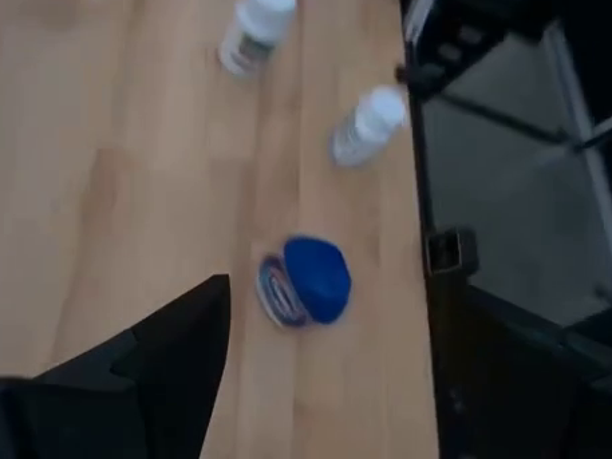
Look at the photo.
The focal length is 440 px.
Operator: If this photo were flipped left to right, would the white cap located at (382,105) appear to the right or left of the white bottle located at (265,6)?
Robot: Left
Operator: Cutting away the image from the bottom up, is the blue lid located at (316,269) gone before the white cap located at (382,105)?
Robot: Yes
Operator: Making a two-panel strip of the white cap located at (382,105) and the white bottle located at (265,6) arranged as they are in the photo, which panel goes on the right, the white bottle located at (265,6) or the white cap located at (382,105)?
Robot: The white cap
